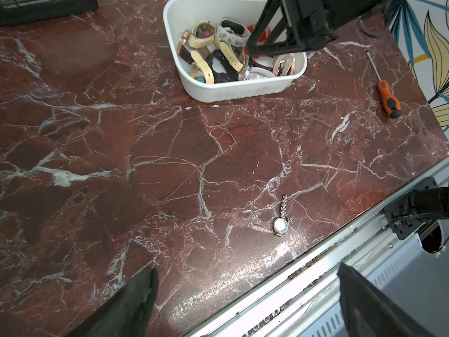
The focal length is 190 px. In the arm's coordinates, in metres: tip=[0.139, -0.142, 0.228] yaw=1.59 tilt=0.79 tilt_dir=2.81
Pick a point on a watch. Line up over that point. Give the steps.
Watch: at (280, 225)
Going straight down, the gripper lands at: (202, 238)
Gap right in the picture ≈ 0.133 m
Gap up in the picture ≈ 0.018 m
Picture right, in the arm's axes = (cos(yaw), sin(yaw)) = (cos(1.59), sin(1.59)) = (-0.019, 1.000)
Picture up, in the arm's axes = (-sin(yaw), cos(yaw)) = (-1.000, -0.019)
Move = gap right · picture right + gap up · picture up = 0.133 · (-0.019, 1.000) + 0.018 · (-1.000, -0.019) = (-0.021, 0.133) m
Target = tip + move = (0.139, -0.142) + (-0.021, 0.133) = (0.118, -0.009) m
Length of the move = √((-0.021)² + 0.133²) = 0.135 m
Already lined up (within 0.02 m)? 0.135 ≥ 0.02, so no
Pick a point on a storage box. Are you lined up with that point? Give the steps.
Storage box: at (226, 87)
Going straight down, the gripper lands at: (202, 238)
Gap right in the picture ≈ 0.018 m
Gap up in the picture ≈ 0.217 m
Picture right, in the arm's axes = (cos(yaw), sin(yaw)) = (cos(1.59), sin(1.59)) = (-0.019, 1.000)
Picture up, in the arm's axes = (-sin(yaw), cos(yaw)) = (-1.000, -0.019)
Move = gap right · picture right + gap up · picture up = 0.018 · (-0.019, 1.000) + 0.217 · (-1.000, -0.019) = (-0.217, 0.014) m
Target = tip + move = (0.139, -0.142) + (-0.217, 0.014) = (-0.078, -0.128) m
Length of the move = √((-0.217)² + 0.014²) = 0.217 m
Lined up (within 0.02 m)? 0.217 ≥ 0.02, so no
